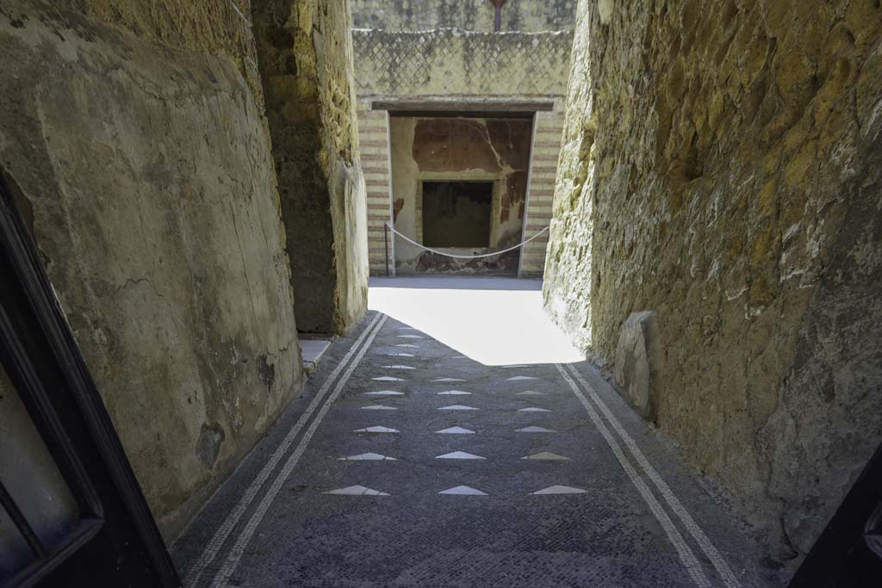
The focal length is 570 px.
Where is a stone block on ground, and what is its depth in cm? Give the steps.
Pixel: (638, 362)
Opposite edges: (637, 312), (640, 415)
Apparent span = √((640 − 637)² + (415 − 312)²) = 103 px
Physical span ≈ 69.8 cm
Distance from the camera = focal length × physical span ÷ apparent span = 570 × 69.8 ÷ 103 = 386.3 cm
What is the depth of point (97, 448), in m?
2.477
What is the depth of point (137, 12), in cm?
292.0
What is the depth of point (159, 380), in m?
2.850
